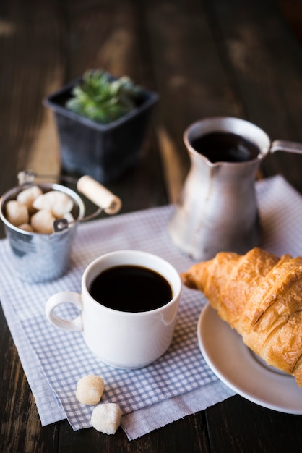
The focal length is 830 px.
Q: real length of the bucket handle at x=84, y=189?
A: approximately 8.2 cm
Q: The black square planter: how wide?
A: approximately 7.3 cm
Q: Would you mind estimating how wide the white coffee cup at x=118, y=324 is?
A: approximately 8.5 cm
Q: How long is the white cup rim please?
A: approximately 6.7 cm
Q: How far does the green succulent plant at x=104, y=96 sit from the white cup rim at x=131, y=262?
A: approximately 19.1 cm
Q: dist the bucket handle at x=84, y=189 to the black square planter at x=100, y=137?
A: approximately 7.3 cm
